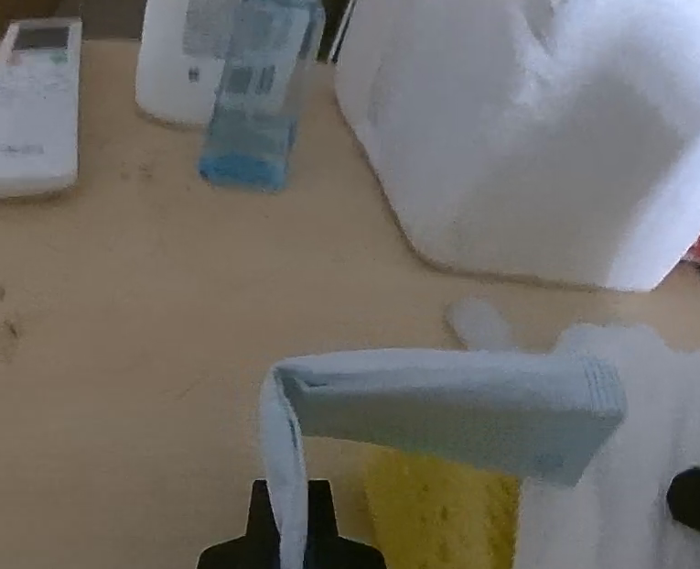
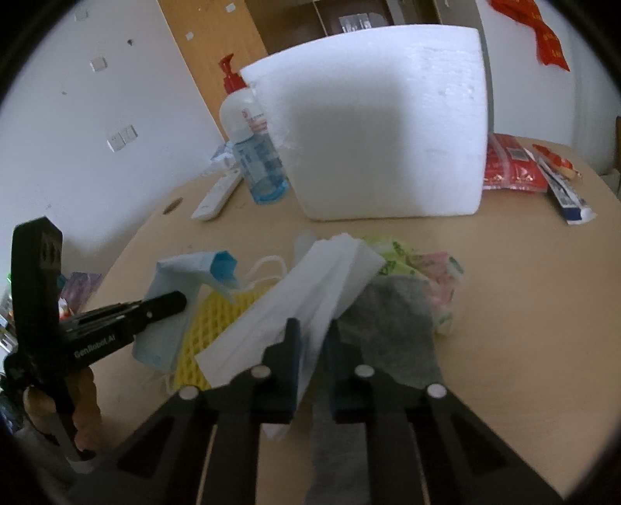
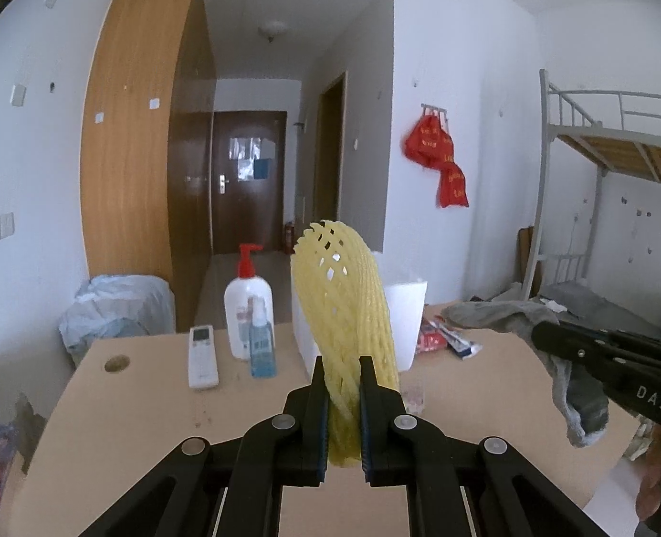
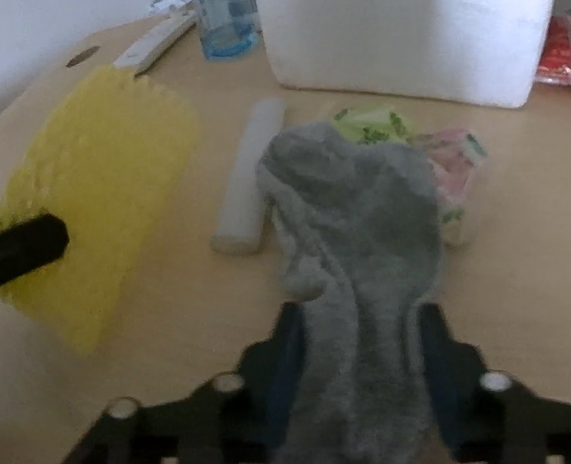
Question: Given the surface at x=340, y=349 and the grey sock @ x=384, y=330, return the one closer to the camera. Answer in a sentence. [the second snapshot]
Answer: The nearer one is the surface at x=340, y=349.

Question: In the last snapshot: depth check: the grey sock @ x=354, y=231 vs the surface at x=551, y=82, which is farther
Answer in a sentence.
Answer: It's the surface at x=551, y=82.

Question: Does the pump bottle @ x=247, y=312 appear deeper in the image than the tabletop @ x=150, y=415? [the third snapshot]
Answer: Yep

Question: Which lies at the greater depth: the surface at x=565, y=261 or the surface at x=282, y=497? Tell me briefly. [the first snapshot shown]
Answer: Farther: the surface at x=565, y=261

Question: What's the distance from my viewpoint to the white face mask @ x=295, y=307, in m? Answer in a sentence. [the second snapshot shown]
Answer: That's 0.127 m.

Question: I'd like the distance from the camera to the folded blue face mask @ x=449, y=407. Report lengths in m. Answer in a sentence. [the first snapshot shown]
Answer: I'd estimate 0.116 m.

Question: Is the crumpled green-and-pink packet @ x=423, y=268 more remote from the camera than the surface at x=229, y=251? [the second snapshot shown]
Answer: Nope

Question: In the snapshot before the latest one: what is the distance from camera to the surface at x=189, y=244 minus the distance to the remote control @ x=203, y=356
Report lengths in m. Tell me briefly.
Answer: About 1.709 m.

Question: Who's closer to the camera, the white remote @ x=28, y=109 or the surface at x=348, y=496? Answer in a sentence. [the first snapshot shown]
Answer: The closer one is the surface at x=348, y=496.

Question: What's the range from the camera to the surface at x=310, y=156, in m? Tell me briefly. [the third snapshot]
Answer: Approximately 3.217 m.

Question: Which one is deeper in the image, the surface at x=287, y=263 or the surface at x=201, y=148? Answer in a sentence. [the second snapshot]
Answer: The surface at x=201, y=148 lies farther out.

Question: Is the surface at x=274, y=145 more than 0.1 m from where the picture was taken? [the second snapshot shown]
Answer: Yep

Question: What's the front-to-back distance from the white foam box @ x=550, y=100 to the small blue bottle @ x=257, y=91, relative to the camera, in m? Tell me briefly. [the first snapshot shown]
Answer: 0.030 m behind.

